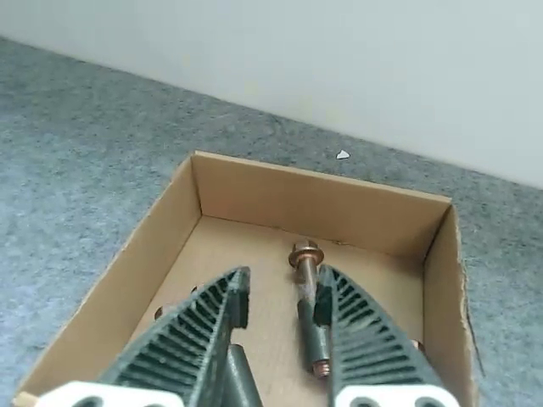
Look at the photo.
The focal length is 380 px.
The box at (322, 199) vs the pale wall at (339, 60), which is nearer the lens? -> The box is nearer the lens.
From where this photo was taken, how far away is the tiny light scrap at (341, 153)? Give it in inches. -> Approximately 12.8 inches.
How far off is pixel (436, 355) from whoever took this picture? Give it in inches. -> Close to 7.0 inches.
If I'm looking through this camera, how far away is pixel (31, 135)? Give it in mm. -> About 339 millimetres.
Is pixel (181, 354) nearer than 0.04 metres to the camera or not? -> No
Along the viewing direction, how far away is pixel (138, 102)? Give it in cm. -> It's about 38.3 centimetres away.
